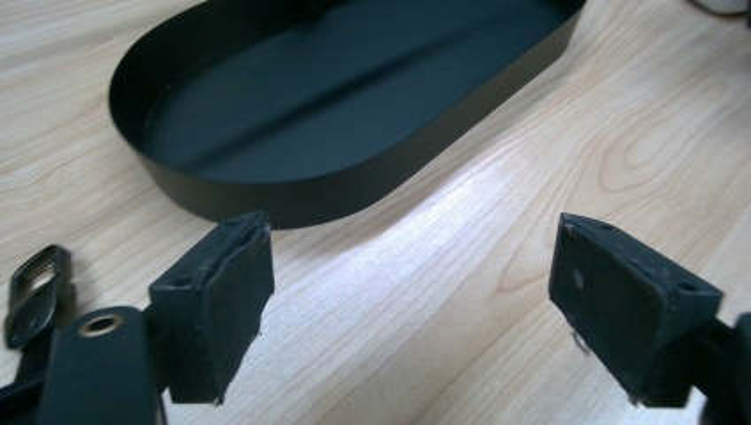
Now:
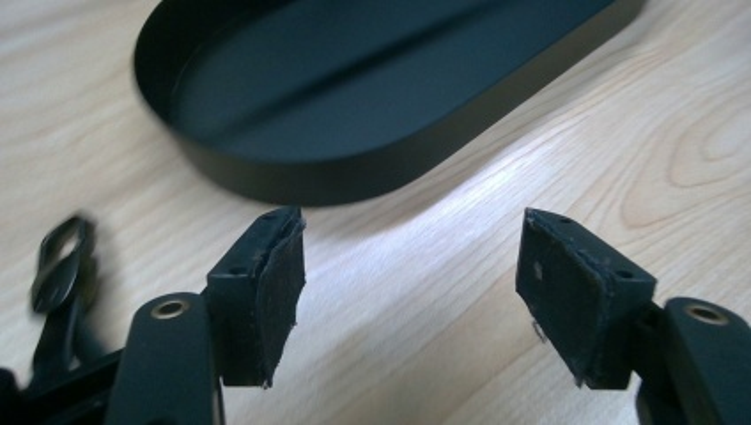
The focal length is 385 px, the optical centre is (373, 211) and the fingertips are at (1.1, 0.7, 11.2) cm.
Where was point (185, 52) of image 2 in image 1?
[156, 88]
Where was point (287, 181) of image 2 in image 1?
[262, 204]
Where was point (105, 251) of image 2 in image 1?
[82, 279]
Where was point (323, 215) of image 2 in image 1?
[300, 233]
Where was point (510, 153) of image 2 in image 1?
[466, 170]
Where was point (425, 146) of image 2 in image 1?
[393, 164]
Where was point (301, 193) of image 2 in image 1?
[277, 214]
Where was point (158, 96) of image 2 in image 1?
[132, 128]
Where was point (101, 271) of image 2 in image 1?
[80, 299]
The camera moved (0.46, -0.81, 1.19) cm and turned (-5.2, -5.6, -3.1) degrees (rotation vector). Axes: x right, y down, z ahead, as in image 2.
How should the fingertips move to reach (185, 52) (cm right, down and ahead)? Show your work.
Same point in image 1: (156, 88)
Lens distortion: small
With the camera's turn undone = (156, 88) rotated by (5.2, 5.6, 3.1) degrees = (204, 45)
Parallax in x = 204 − 185 = 19 px
Pixels from centre = 204 − 373 = -169 px
Depth = (focal length × move right − pixels from centre × move ahead) ÷ parallax = (385 × 0.46 − (-169) × 1.19) ÷ 19 = (177.1 − (-201.11)) ÷ 19 = 378.21 ÷ 19 = 19.9 cm
Right of the camera ≈ -9.9 cm
Down from the camera ≈ -8.3 cm
From the fingertips = (right, down, depth) − fingertips = (-9.9, -8.3, 19.9) − (1.1, 0.7, 11.2) = (-11.0, -9.0, 8.7) cm
Between the fingers? no
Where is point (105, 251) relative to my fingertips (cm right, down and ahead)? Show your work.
Same point in image 1: (82, 279)
Lens distortion: small
With the camera's turn undone = (82, 279) rotated by (5.2, 5.6, 3.1) degrees = (138, 227)
Parallax in x = 138 − 105 = 33 px
Pixels from centre = 138 − 373 = -235 px
Depth = (focal length × move right − pixels from centre × move ahead) ÷ parallax = (385 × 0.46 − (-235) × 1.19) ÷ 33 = (177.1 − (-279.65)) ÷ 33 = 456.75 ÷ 33 = 13.8 cm
Right of the camera = (x − centre x) × depth ÷ focal length = (105 − 373) × 13.8 ÷ 385 = -9.6 cm
Down from the camera = (y − centre y) × depth ÷ focal length = (251 − 211) × 13.8 ÷ 385 = 1.4 cm
From the fingertips = (right, down, depth) − fingertips = (-9.6, 1.4, 13.8) − (1.1, 0.7, 11.2) = (-10.7, 0.7, 2.6) cm
Between the fingers? no
